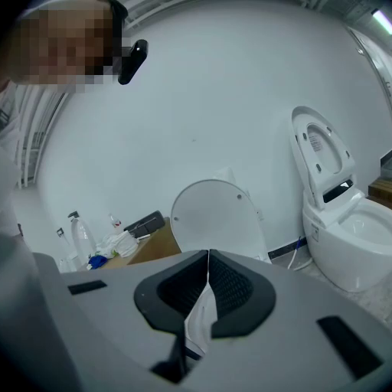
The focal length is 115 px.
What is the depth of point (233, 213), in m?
0.441
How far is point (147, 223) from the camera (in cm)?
61.5
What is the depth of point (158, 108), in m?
0.629
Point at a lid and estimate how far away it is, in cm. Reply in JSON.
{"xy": [216, 218], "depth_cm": 45.6}
